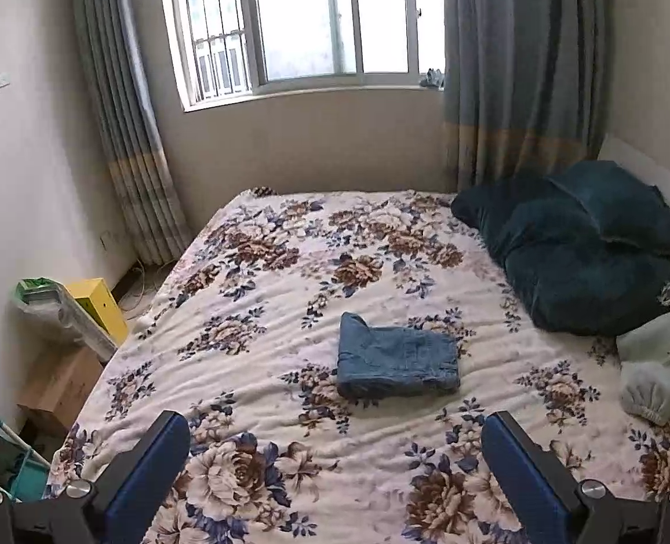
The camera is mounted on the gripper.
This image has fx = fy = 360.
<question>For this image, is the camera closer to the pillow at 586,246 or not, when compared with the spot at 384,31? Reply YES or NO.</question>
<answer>YES.</answer>
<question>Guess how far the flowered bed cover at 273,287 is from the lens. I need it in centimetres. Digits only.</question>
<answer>109.8</answer>
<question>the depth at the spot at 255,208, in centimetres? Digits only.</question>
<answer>157.0</answer>
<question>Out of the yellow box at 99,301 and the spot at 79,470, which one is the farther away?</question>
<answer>yellow box at 99,301</answer>
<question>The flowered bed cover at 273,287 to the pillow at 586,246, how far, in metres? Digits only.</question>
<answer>0.961</answer>
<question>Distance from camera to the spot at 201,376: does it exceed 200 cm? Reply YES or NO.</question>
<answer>NO.</answer>
